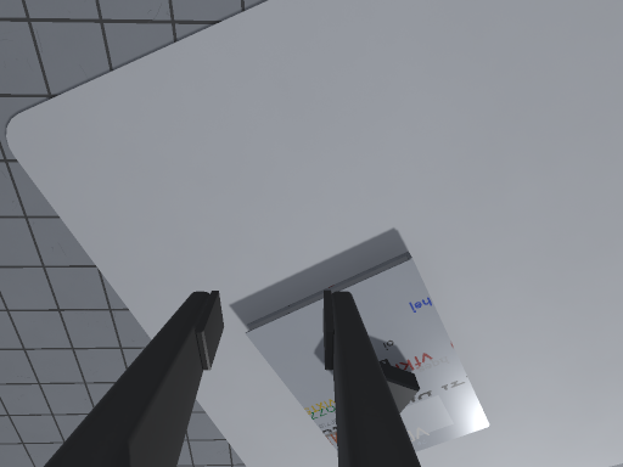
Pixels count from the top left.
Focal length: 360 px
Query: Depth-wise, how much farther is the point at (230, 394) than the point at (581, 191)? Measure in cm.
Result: 6.3 cm
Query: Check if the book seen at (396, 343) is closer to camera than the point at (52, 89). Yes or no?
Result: no
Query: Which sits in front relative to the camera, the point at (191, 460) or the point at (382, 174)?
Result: the point at (382, 174)
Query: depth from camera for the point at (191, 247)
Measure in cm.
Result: 22.0 cm
